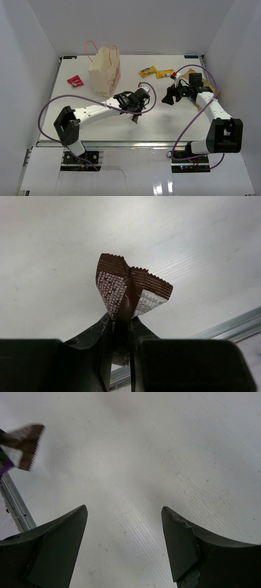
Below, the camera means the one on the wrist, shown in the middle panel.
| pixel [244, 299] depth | 25.3 cm |
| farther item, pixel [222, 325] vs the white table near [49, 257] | Pixel [222, 325] |
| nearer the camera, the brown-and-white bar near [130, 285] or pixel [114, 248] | The brown-and-white bar near [130, 285] |
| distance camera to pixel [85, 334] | 8.8 cm |
